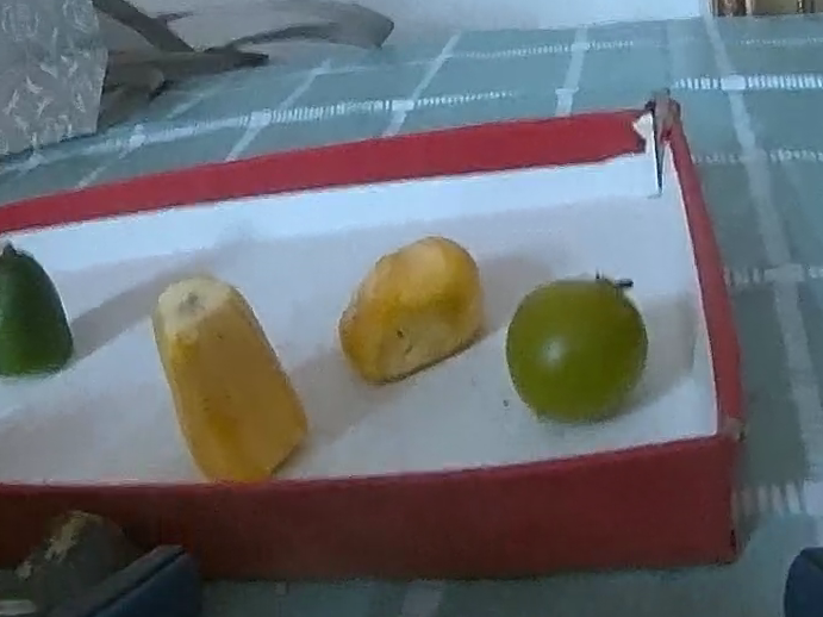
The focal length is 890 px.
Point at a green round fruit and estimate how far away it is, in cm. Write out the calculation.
Pixel: (575, 338)
Edge pixels: (576, 279), (576, 422)
Size in pixels = 422 - 279 = 143 px
Actual size: about 3.5 cm
Distance from the camera = focal length * actual size / size in pixels = 890 * 3.5 / 143 = 21.8 cm
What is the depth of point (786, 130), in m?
0.388
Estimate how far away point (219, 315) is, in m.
0.208
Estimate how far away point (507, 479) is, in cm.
16.6
